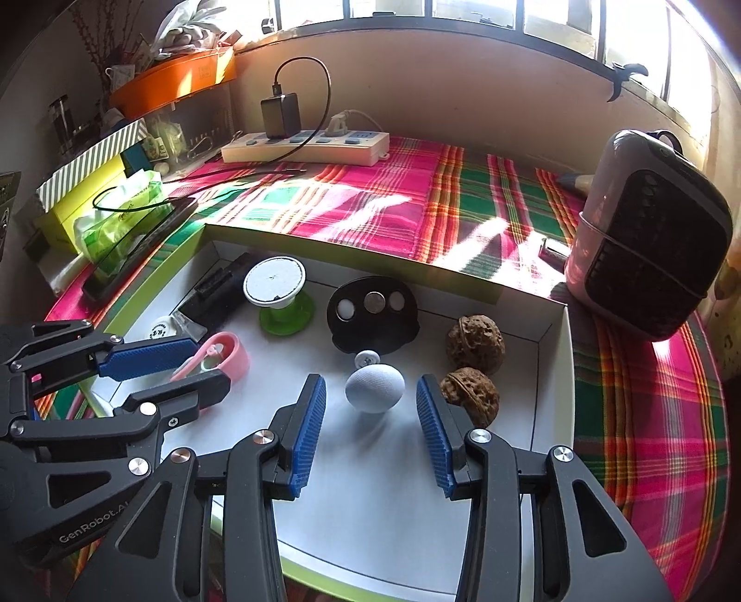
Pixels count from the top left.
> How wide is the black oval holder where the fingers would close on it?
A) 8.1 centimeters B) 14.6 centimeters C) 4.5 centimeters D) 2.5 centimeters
C)
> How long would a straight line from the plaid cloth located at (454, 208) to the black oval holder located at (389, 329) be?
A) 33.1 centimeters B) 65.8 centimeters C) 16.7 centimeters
C)
